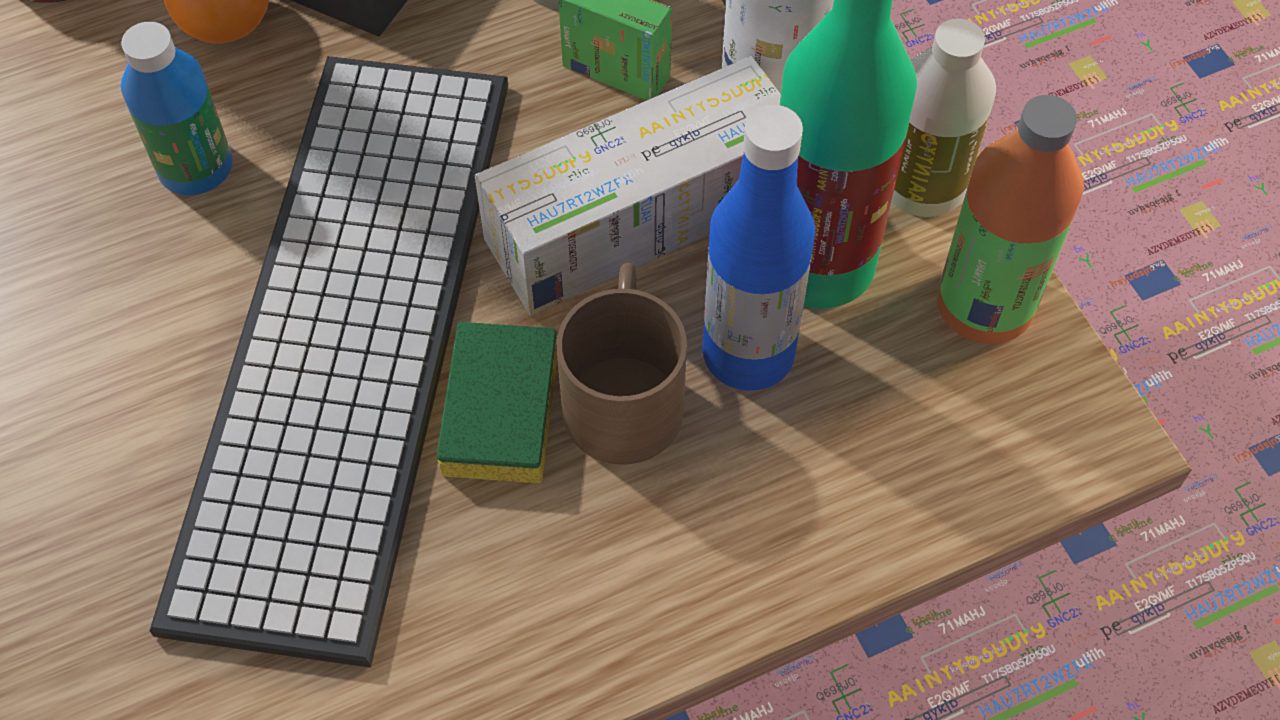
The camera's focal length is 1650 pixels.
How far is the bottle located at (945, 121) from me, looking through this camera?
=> 102 centimeters
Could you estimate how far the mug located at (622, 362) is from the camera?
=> 105 centimeters
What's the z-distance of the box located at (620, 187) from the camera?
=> 103 centimeters
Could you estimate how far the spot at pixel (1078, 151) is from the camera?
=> 211 centimeters
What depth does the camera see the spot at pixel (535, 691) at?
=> 95 centimeters
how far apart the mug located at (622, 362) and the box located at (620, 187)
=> 11 centimeters
